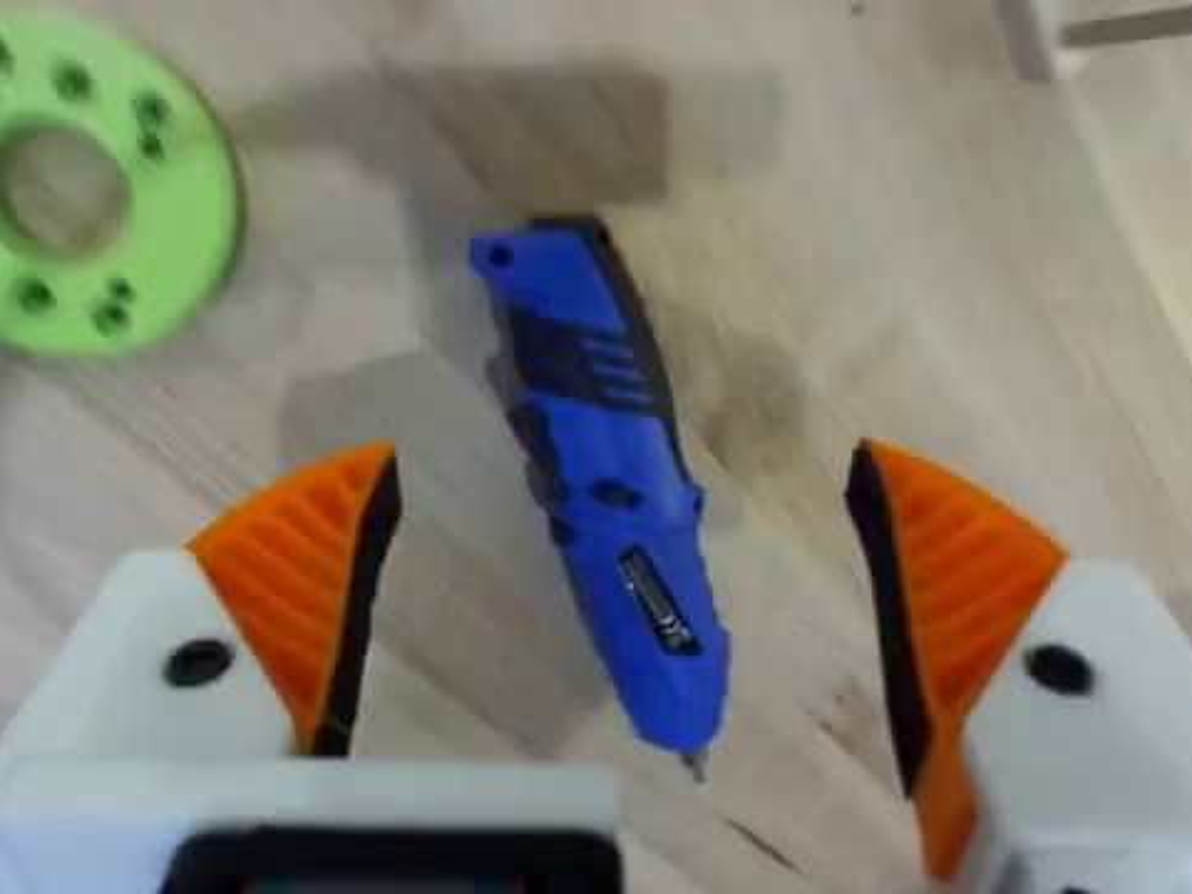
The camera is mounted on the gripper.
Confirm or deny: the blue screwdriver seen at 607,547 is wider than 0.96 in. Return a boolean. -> True
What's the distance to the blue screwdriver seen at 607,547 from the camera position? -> Roughly 30.5 cm from the viewpoint.
